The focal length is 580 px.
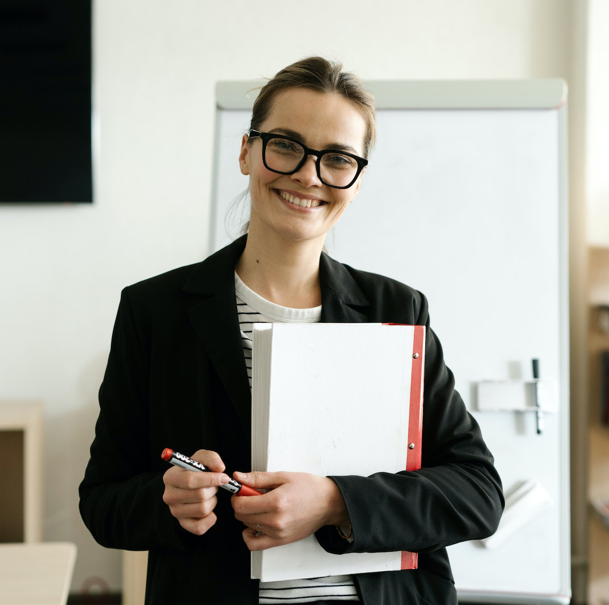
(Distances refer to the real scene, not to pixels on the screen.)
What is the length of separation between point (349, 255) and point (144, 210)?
0.96 meters

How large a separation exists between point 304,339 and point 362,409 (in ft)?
0.40

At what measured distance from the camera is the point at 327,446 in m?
0.73

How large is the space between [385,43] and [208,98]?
0.71 m

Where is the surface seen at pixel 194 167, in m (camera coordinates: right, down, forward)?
(-0.42, -0.52, 2.23)

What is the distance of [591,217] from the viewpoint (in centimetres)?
222

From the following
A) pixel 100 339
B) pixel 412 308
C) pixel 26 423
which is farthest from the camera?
pixel 100 339

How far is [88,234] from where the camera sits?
220cm

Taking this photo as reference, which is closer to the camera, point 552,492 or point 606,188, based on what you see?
point 552,492

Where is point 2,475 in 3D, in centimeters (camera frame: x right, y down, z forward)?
(-107, 61, 206)

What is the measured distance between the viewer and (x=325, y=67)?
894 mm

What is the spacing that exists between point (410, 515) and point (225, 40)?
6.56ft

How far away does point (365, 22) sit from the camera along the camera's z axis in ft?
7.36

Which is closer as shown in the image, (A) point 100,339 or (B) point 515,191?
(B) point 515,191

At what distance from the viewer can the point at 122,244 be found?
7.24 ft

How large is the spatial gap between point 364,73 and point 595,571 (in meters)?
2.05

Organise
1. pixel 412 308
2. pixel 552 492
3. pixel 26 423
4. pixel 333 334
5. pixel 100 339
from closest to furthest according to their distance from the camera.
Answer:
pixel 333 334 → pixel 412 308 → pixel 552 492 → pixel 26 423 → pixel 100 339

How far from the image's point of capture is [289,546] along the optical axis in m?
0.73

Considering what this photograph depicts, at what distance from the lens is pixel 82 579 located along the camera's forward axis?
2221 millimetres

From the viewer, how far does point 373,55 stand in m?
2.24

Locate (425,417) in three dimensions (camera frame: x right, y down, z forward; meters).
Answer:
(0.18, 0.18, 0.89)

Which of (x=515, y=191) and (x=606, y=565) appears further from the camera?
(x=606, y=565)

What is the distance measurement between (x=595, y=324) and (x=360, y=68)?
4.31 ft
